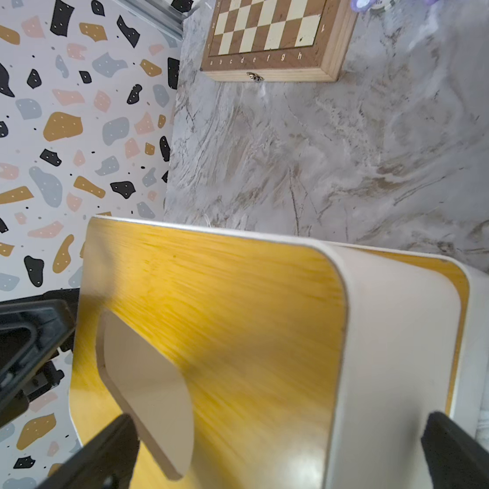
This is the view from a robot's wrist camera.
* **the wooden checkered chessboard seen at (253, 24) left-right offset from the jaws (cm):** 4 left
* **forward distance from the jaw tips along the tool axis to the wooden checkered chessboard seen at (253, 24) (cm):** 36
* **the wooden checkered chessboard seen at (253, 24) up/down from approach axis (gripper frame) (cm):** 17 up
